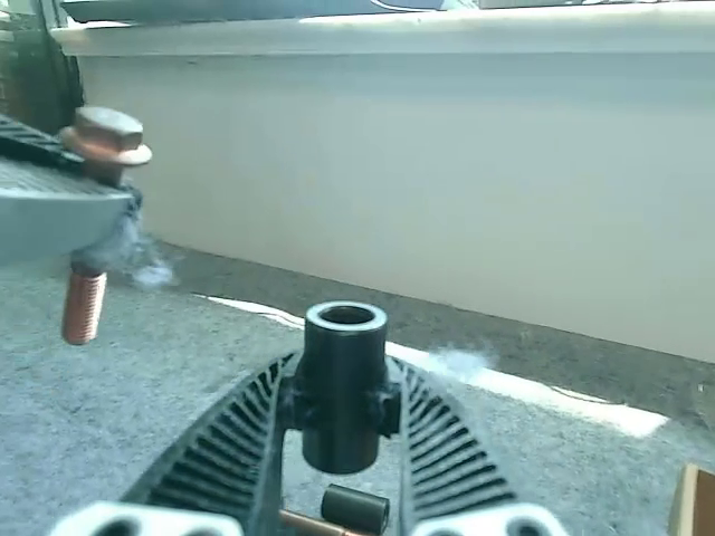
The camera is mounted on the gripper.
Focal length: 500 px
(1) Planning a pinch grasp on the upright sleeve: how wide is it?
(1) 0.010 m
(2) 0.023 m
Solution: 2
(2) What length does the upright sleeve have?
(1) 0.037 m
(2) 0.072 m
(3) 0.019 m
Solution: 1
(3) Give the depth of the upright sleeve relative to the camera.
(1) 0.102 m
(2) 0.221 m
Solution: 1
